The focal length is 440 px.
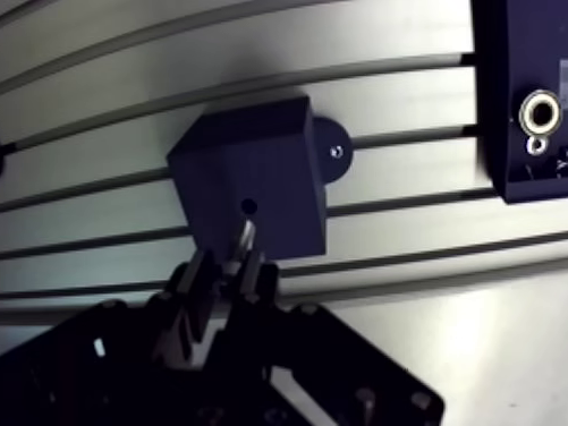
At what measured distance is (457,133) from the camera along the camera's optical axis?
11.11 inches

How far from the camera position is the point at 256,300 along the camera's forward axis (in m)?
0.133

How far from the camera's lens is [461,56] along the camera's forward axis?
0.840 ft

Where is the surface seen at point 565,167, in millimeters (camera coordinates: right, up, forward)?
(200, 34, 262)

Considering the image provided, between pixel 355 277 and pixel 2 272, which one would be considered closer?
pixel 355 277

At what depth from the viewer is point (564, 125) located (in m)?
0.254

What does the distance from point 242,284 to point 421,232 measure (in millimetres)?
204

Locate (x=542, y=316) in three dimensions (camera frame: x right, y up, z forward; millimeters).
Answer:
(236, -94, 339)

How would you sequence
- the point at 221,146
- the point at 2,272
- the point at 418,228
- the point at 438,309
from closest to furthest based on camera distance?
the point at 221,146 < the point at 418,228 < the point at 438,309 < the point at 2,272

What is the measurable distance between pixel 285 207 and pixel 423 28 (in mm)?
141

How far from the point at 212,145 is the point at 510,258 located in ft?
0.838

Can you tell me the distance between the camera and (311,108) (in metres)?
0.269

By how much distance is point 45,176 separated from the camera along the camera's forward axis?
317 mm

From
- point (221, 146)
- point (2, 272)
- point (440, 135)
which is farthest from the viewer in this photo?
point (2, 272)

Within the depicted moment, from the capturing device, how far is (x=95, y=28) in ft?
0.837

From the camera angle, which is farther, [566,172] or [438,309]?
[438,309]

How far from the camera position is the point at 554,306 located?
0.332 m

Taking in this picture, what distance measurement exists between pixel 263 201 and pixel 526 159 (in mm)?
188

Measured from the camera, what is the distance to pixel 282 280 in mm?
350

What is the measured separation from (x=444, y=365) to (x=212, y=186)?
28.8 centimetres

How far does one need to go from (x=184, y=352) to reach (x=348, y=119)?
0.193 metres

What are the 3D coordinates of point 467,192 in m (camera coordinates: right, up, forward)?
(0.136, 0.016, 0.303)

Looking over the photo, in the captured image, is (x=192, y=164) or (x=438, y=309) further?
(x=438, y=309)
